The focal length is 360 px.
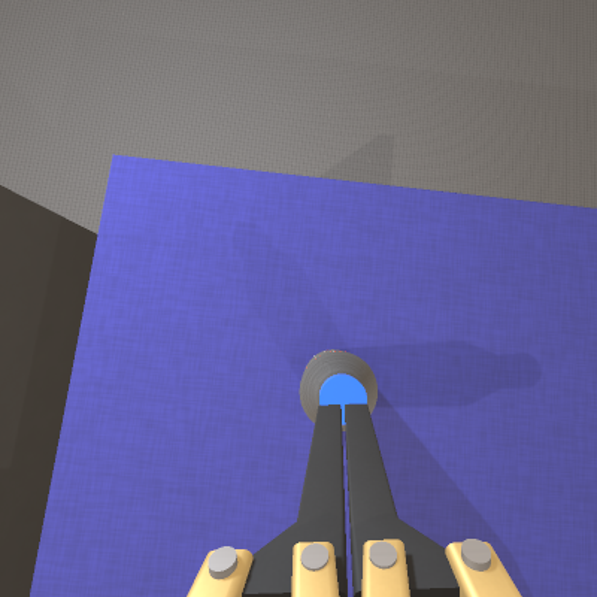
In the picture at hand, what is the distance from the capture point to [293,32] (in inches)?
55.44

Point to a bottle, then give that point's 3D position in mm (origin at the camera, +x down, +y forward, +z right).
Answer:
(338,384), at (54, 222, 28)

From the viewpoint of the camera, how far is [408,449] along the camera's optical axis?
347mm

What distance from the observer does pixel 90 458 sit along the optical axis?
36.5cm

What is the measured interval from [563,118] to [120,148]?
170.1cm

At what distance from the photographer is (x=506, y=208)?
372mm

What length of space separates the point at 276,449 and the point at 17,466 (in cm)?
57.3

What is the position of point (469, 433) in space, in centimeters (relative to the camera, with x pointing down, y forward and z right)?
(13.8, 34.4, 17.8)

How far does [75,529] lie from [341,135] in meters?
1.34

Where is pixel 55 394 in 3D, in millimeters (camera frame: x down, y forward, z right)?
(188, 748, -455)

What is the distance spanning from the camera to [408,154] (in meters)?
1.32

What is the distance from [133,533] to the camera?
354mm

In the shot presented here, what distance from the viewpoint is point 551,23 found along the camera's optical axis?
4.443ft

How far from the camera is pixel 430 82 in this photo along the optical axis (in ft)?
4.42
